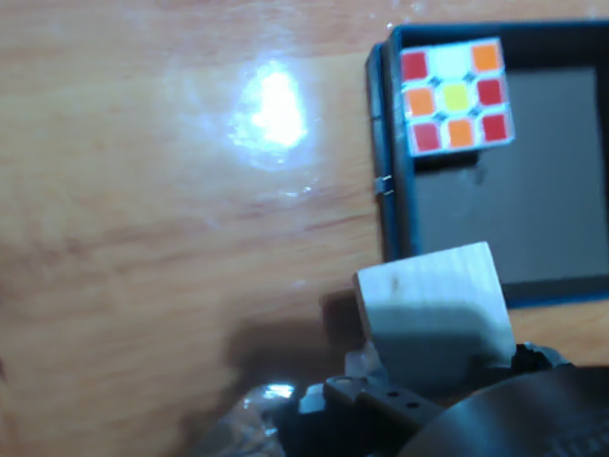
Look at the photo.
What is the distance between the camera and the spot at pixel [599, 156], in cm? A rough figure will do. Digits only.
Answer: 36
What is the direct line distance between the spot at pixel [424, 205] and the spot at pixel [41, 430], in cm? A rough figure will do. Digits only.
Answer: 26
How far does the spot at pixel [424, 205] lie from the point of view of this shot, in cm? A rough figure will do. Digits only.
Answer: 35
